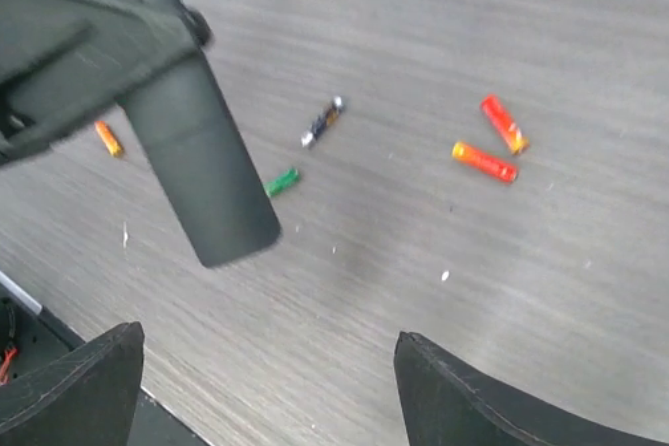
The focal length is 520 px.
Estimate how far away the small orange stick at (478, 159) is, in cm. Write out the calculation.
Real size ≈ 4.3 cm
Edge pixels: (453, 148), (515, 177)
Size in the image = sqrt((515 - 453)^2 + (177 - 148)^2) = 68 px
Depth = focal length * real size / size in the image = 520 * 4.3 / 68 = 32.9 cm
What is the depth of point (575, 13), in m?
0.332
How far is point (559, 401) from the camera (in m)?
0.297
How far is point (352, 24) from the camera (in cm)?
40.3
